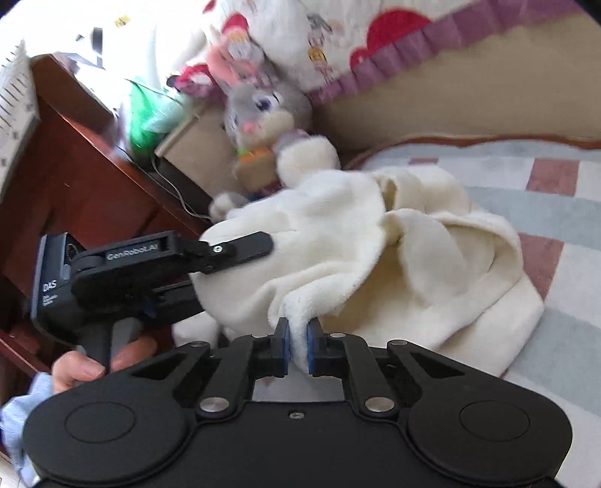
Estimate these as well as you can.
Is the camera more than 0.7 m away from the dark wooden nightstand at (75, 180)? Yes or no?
no

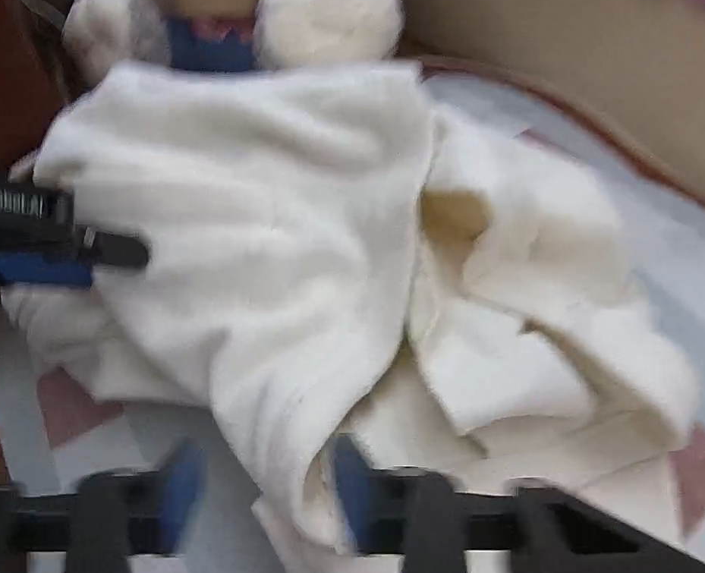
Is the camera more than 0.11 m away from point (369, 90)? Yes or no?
yes

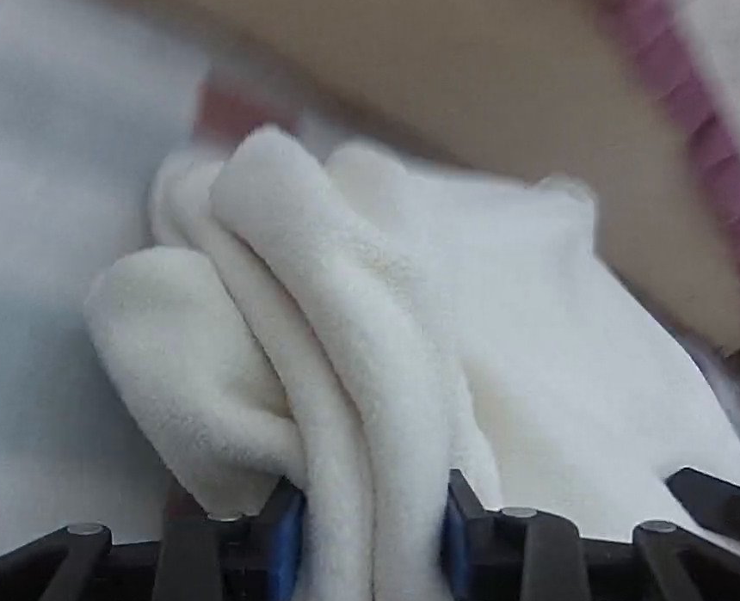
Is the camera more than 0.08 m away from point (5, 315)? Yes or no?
yes

